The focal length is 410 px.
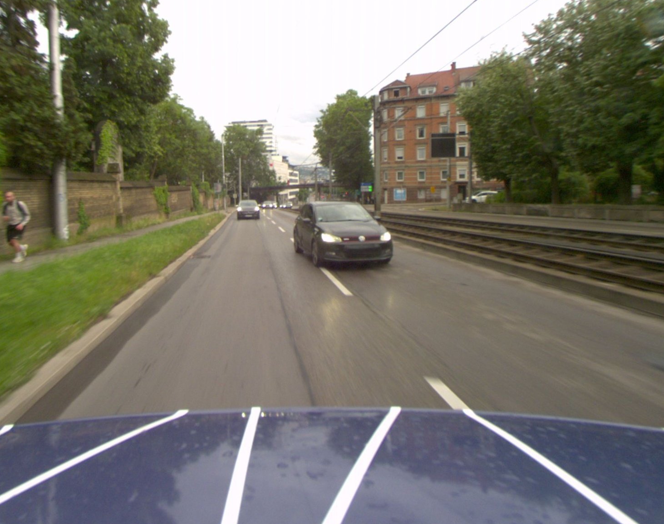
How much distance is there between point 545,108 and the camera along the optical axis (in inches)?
1289

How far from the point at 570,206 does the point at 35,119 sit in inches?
1258

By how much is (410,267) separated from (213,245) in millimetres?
7671

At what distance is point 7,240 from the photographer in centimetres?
848

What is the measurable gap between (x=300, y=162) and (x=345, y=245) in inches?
2009

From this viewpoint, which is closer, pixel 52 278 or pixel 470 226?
pixel 52 278

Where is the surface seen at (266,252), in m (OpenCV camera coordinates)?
(-1.99, -0.27, 11.95)

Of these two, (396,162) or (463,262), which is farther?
(396,162)

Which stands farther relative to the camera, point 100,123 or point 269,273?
point 100,123

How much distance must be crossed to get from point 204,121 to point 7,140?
45161mm

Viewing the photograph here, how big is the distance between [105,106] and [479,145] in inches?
1265

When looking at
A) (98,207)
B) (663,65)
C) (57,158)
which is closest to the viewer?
(57,158)

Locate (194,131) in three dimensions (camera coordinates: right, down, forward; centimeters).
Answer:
(-1713, -1596, 4713)

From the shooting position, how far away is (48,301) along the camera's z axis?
522 cm

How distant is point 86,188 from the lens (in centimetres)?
1418

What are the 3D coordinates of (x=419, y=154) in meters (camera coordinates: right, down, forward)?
(13.29, -17.45, 68.02)

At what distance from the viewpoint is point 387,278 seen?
8369 millimetres

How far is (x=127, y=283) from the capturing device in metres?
6.93

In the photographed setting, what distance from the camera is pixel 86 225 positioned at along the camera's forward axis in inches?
552

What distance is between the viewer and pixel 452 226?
61.6 feet

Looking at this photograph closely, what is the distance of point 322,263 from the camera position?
1012 cm

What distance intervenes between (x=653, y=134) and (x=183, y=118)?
4432cm

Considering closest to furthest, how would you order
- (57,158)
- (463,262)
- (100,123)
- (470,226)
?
1. (463,262)
2. (57,158)
3. (470,226)
4. (100,123)
